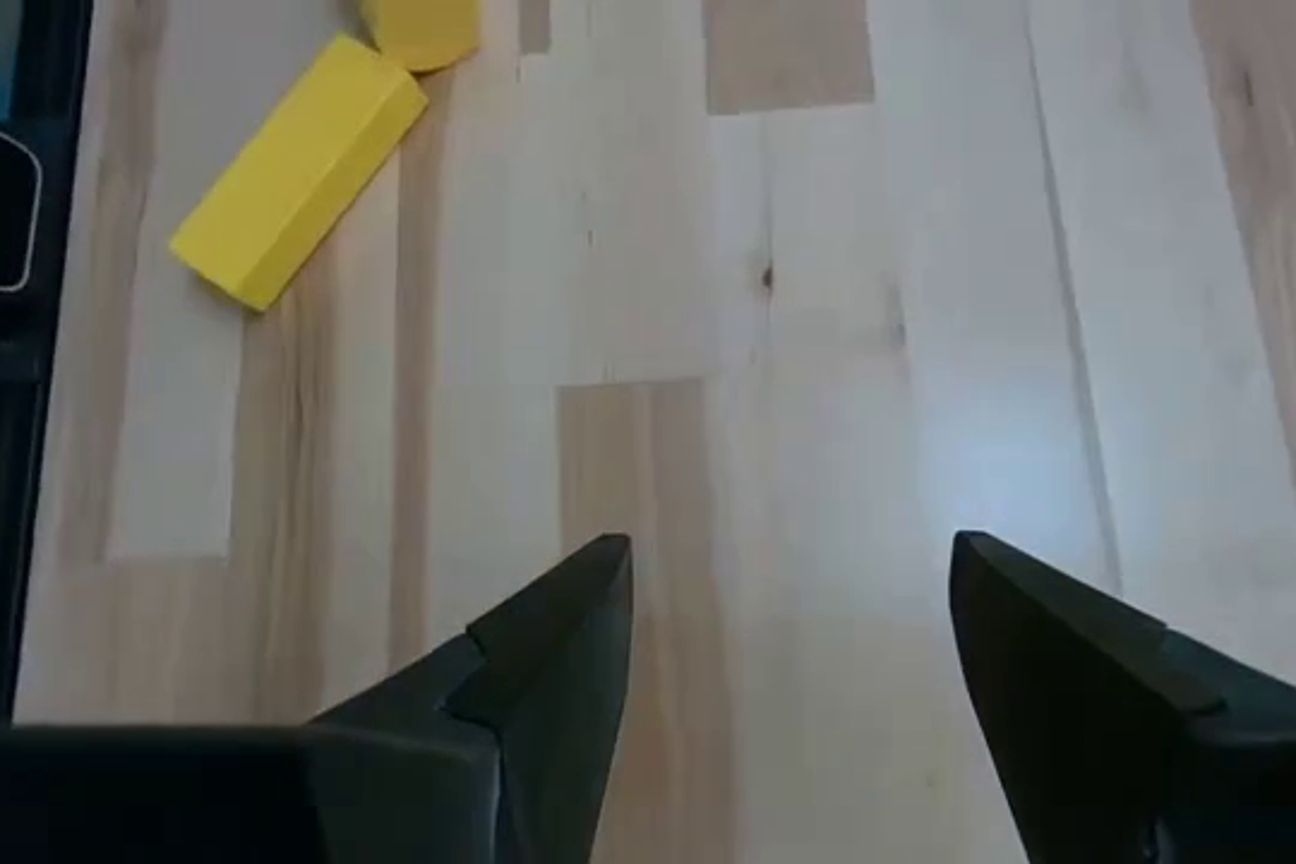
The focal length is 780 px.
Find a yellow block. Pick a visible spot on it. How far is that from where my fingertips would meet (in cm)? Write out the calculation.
Where the fingertips would meet: pixel (784, 569), depth ≈ 10.9 cm
Yellow block: pixel (272, 207), depth ≈ 20.0 cm
Ahead = object depth - fingertip depth = 20.0 - 10.9 = 9.1 cm
Right of the fingertips ≈ -12.3 cm
Down from the fingertips ≈ -7.7 cm
Straight-line distance = √(ahead² + right² + down²) = √(9.1² + (-12.3)² + (-7.7)²) = 17.1 cm
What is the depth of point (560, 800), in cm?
7.5
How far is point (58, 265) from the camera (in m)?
0.215
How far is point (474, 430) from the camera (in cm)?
20.0
